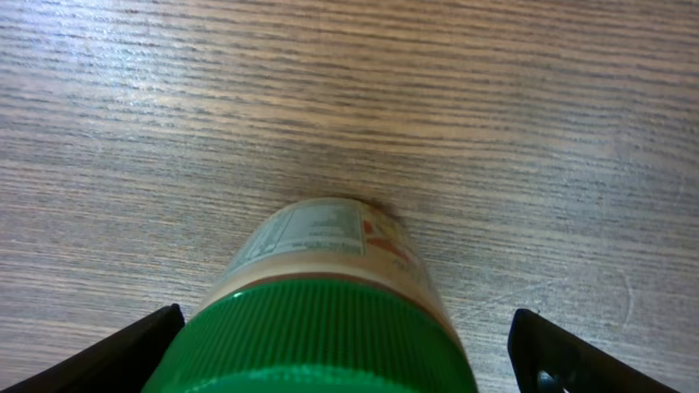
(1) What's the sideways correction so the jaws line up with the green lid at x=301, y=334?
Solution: Left by 0.6 cm.
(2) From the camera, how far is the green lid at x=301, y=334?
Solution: Around 5.2 cm.
